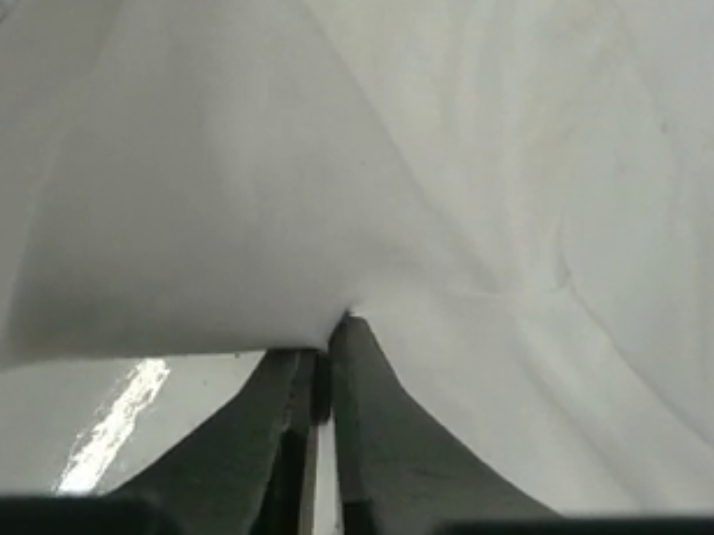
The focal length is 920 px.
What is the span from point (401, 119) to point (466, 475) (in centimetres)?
20.1

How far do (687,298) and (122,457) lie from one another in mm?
294

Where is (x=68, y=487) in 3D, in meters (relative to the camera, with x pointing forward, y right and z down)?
(0.235, -0.074, 0.056)

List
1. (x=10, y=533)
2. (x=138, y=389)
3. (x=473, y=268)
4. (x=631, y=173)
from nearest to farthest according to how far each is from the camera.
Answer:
(x=10, y=533), (x=138, y=389), (x=473, y=268), (x=631, y=173)

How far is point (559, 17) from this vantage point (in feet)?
1.04

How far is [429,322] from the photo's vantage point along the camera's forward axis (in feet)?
0.99

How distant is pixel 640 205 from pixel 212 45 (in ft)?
0.78

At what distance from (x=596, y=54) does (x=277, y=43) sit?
15.9 centimetres

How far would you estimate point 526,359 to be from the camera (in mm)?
350

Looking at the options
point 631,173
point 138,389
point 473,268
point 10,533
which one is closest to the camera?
point 10,533

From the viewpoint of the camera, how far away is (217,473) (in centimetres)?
8.5

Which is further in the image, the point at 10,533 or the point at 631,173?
the point at 631,173

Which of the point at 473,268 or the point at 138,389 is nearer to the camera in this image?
the point at 138,389

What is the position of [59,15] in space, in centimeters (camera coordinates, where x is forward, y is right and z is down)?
(19.7, -6.6, -5.6)

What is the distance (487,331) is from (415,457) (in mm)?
243

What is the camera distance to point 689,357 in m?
0.45

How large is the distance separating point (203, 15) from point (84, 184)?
52 millimetres

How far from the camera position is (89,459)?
0.24 meters

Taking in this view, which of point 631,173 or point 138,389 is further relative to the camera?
point 631,173

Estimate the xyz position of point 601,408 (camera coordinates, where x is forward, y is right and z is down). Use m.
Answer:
(0.391, 0.103, 0.059)

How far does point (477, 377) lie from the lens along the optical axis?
33.0cm

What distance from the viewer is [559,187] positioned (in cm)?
34.1

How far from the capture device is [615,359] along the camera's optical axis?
39.4cm
